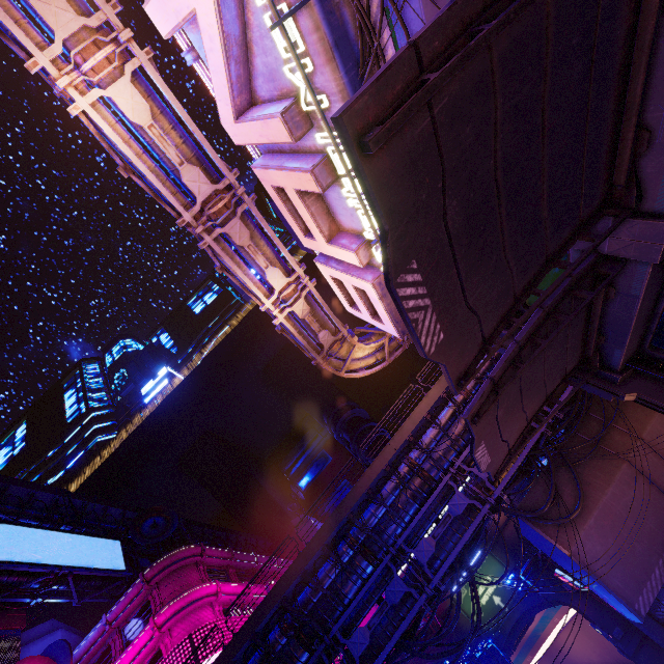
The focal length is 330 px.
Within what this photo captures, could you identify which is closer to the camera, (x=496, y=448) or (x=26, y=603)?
(x=496, y=448)

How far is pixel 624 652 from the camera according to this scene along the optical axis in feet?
99.6

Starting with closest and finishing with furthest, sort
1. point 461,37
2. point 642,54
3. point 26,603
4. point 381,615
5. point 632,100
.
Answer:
point 461,37, point 642,54, point 632,100, point 381,615, point 26,603

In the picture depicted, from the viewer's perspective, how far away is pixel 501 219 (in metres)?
3.94

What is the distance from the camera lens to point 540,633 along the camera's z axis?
5338cm

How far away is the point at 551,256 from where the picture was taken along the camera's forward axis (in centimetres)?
524

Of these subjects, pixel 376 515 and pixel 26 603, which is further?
pixel 26 603

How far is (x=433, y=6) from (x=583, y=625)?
68.3 meters

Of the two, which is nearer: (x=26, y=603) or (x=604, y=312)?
(x=604, y=312)

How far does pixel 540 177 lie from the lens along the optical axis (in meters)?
4.08

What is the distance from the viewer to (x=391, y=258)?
2.90m

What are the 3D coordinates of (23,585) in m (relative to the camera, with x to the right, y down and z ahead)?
(-27.16, 22.32, 29.22)

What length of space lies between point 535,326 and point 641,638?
161 ft

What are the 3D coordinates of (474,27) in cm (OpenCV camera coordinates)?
(109, -233, 254)

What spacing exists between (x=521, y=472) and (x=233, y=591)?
3406cm

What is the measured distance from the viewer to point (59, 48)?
28.2 feet

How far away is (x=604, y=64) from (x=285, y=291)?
13.1 m

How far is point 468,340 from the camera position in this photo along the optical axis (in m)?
4.54

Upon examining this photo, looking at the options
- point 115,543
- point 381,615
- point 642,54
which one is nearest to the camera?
point 642,54

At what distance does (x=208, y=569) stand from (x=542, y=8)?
47.8m

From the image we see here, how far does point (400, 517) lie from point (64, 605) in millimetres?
85744

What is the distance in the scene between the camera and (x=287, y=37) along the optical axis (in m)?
5.50

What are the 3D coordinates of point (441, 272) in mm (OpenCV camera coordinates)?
(1155, -630, 3504)
